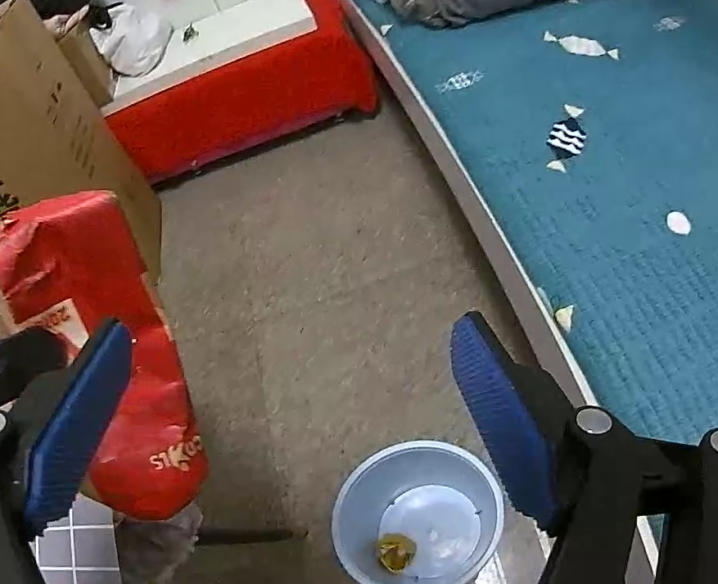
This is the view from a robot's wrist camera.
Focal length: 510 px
How far away from the viewer does the spot at x=425, y=8 sit? Answer in feet. No need to be exact. Answer: About 3 ft.
What's the z-distance of the spot at x=379, y=138 from the camera? Answer in feet. No need to be exact. Answer: About 5 ft.
What is the Euclidean distance between the spot at x=379, y=138 and the spot at x=339, y=204? Answer in feet. No need to be exact. Answer: About 1 ft.
In three-dimensional space, how far apart are the spot at x=643, y=282 and the spot at x=155, y=225? Answer in feet. No need to be exact. Answer: About 4 ft.
